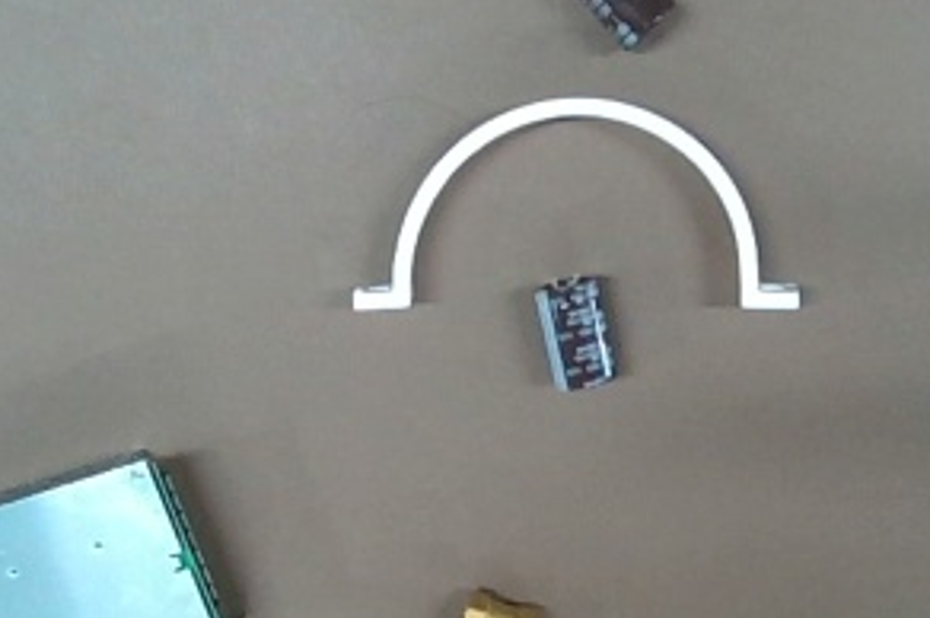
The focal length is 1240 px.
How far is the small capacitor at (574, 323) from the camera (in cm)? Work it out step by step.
Physical span ≈ 5.0 cm
Edge pixels: (565, 278), (587, 387)
Apparent span = √((587 - 565)² + (387 - 278)²) = 111 px
Distance = focal length × physical span / apparent span = 1240 × 5.0 / 111 = 55.9 cm
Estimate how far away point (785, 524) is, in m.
0.596
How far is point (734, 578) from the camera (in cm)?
60.2
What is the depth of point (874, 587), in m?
0.603
